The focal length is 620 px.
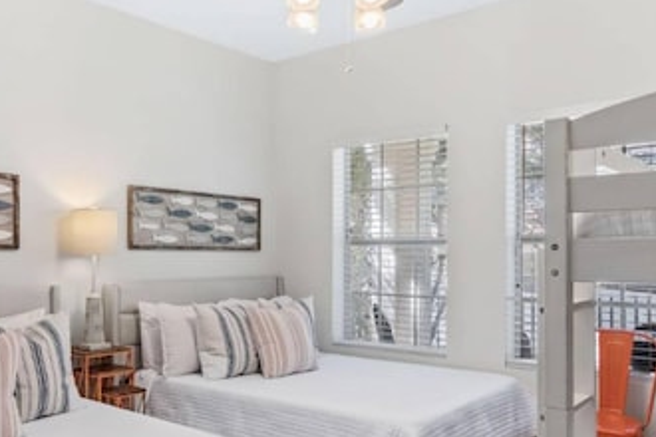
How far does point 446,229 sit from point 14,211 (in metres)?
2.51

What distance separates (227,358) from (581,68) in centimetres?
247

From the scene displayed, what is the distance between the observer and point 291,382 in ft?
10.8

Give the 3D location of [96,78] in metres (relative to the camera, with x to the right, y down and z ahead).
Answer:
(-1.36, -0.81, 3.61)

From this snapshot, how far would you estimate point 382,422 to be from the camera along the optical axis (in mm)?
2600

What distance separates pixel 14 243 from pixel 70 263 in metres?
0.35

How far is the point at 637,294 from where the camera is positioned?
3482mm

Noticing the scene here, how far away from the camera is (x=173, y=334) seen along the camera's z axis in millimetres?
3429

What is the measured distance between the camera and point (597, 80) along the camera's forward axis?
3.47m

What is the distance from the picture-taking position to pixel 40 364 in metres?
2.52

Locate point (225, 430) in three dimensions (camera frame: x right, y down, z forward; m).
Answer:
(-0.52, 1.06, 3.02)

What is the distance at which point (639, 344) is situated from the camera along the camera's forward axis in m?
3.40

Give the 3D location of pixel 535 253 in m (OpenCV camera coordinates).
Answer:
(1.19, 0.21, 3.74)

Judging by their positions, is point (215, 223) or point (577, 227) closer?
point (577, 227)

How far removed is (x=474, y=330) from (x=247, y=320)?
4.48 feet

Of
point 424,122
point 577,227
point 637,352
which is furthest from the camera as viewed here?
point 424,122

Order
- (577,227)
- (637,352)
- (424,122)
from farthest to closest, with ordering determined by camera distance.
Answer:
(424,122) > (637,352) > (577,227)

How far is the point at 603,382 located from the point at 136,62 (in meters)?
3.22

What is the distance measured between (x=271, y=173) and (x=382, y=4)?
2.43m

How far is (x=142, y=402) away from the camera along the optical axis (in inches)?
134

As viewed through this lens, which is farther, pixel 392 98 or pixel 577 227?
pixel 392 98

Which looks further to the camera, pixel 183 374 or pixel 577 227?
pixel 183 374

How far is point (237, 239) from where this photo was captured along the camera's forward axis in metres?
4.40
